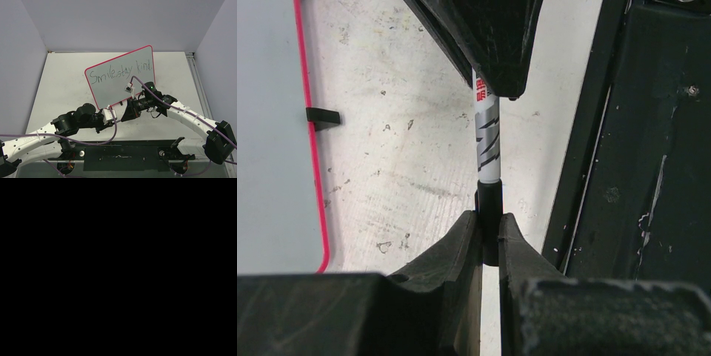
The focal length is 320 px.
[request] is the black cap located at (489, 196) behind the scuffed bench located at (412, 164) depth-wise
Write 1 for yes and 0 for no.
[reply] 0
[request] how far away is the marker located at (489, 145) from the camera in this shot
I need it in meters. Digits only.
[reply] 0.130
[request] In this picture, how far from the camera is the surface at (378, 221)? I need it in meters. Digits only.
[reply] 0.318
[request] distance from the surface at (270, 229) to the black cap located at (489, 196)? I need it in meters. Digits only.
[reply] 0.215
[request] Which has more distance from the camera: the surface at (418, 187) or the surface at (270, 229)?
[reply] surface at (418, 187)
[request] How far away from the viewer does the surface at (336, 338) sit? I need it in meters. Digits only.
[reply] 0.031
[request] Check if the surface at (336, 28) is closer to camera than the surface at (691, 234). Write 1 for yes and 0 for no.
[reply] 0
